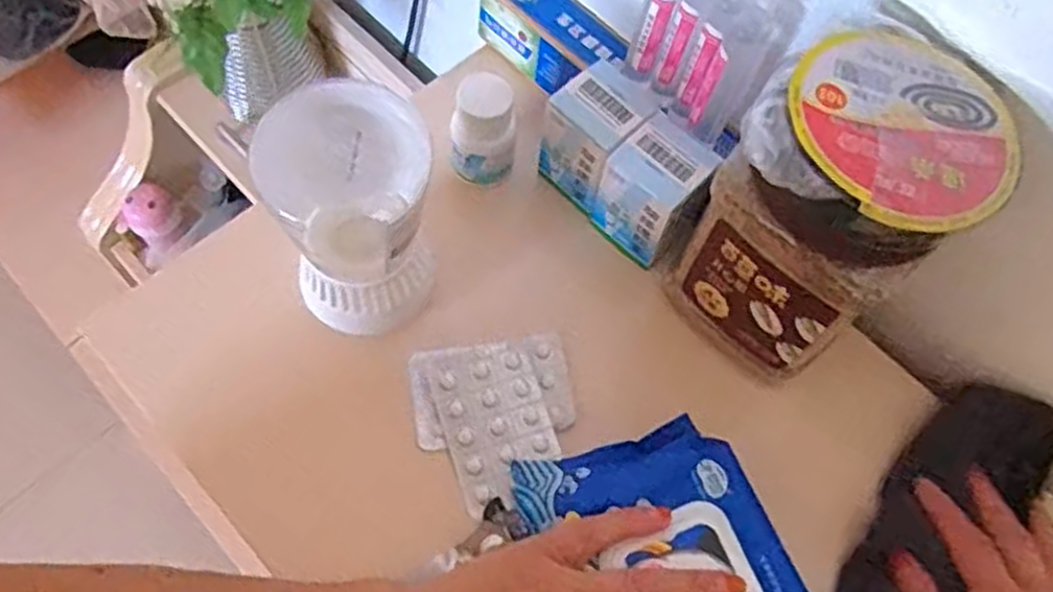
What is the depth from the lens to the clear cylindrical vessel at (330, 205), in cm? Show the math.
Opposite edges: (344, 78), (344, 334)
True size across the line of sight: about 12.6 cm
Size in the image = 334 - 78 = 256 px
Focal length: about 810 px
Distance from the camera = focal length * true size / size in the image = 810 * 12.6 / 256 = 39.9 cm
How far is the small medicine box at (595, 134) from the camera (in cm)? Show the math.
Opposite edges: (624, 71), (550, 181)
True size across the line of sight: about 7.6 cm
Size in the image = sqrt((624 - 550)^2 + (181 - 71)^2) = 133 px
Distance from the camera = focal length * true size / size in the image = 810 * 7.6 / 133 = 46.3 cm
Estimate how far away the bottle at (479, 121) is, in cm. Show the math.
Opposite edges: (483, 71), (483, 185)
True size across the line of sight: about 6.5 cm
Size in the image = 185 - 71 = 114 px
Distance from the camera = focal length * true size / size in the image = 810 * 6.5 / 114 = 46.2 cm
